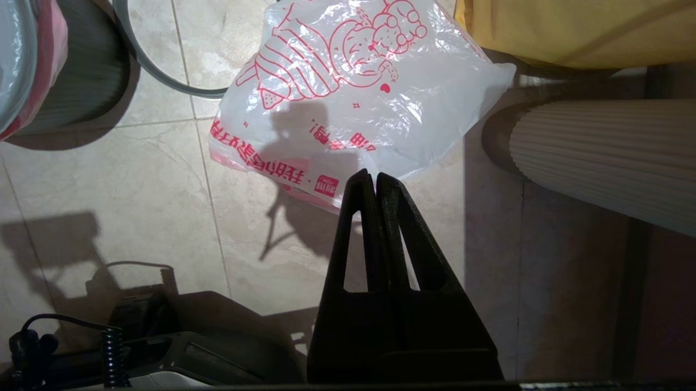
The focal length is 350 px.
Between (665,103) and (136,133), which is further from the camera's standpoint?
(136,133)

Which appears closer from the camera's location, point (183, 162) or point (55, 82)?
point (55, 82)

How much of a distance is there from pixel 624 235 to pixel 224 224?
0.872 m

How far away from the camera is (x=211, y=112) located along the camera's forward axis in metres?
0.590

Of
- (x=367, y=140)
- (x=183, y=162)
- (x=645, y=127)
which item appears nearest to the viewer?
(x=645, y=127)

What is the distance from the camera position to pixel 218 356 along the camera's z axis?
49.7 centimetres

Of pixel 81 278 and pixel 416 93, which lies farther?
pixel 81 278

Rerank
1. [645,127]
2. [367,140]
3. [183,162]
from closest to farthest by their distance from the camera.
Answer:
[645,127]
[367,140]
[183,162]

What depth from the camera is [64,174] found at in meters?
0.579

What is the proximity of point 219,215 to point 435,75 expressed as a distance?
0.440 meters

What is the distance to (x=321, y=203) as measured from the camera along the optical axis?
2.029 ft

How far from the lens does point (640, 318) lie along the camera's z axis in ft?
2.625

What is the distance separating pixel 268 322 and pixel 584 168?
23.89 inches

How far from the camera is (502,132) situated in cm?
62.5

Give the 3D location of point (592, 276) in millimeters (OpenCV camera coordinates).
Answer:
(561, 180, 807)

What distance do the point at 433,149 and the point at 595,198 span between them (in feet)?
0.754

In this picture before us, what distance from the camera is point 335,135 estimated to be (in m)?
0.511

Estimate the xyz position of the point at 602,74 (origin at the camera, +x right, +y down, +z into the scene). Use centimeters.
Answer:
(49.4, -24.4, 67.9)

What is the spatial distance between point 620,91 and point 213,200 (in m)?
0.820

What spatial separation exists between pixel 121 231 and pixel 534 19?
0.733 meters

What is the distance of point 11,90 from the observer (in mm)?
318

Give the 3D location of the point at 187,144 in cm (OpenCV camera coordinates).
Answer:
(-27.9, -9.4, 59.8)

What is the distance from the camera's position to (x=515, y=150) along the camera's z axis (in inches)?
22.93
